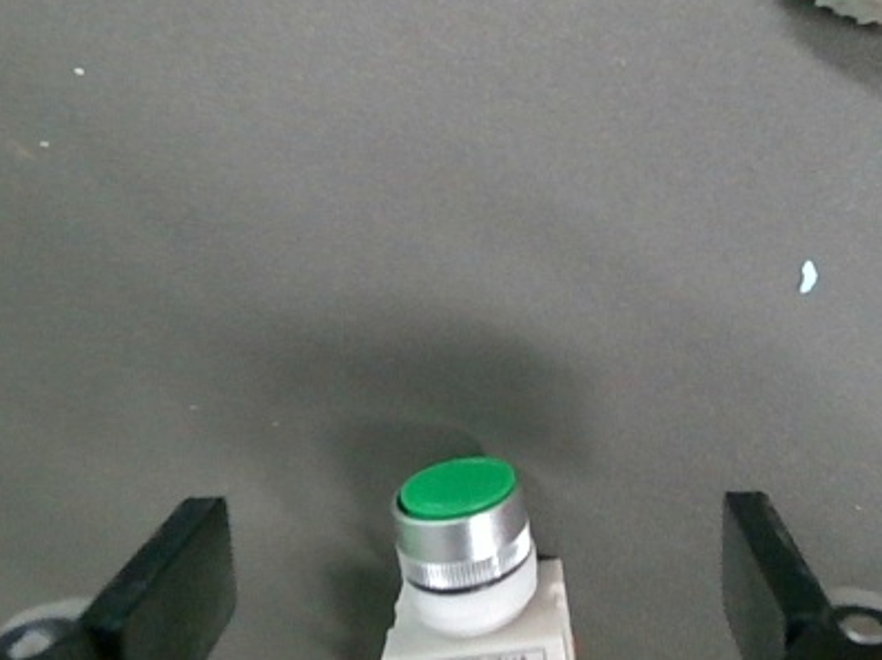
Reaching the green button at pixel (462, 486) means the fingers travel 0 cm to the left, 1 cm up and 1 cm forward.
